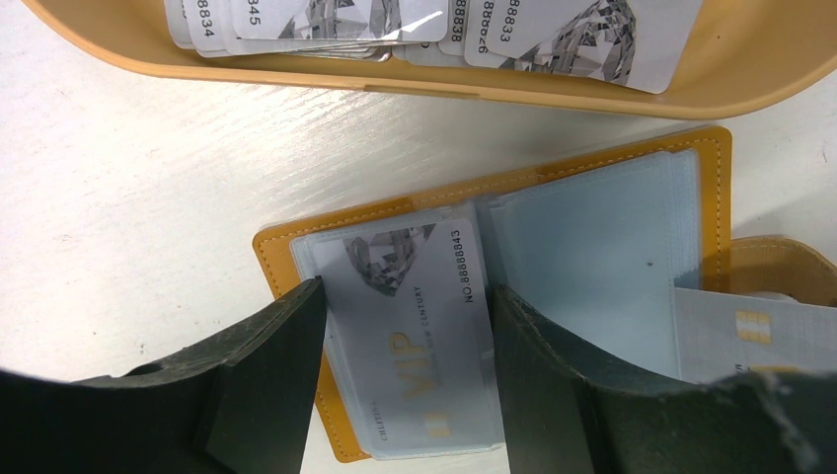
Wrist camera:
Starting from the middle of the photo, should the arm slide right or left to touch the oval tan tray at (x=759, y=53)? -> right
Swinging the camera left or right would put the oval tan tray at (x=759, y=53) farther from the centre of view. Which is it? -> left
